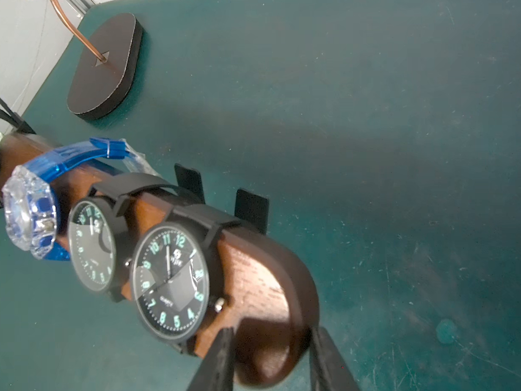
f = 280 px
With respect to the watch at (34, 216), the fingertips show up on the right side of the frame.
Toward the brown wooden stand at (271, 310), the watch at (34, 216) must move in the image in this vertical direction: down.
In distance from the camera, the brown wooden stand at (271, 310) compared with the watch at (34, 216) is closer.
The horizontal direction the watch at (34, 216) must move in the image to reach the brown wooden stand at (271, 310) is right.
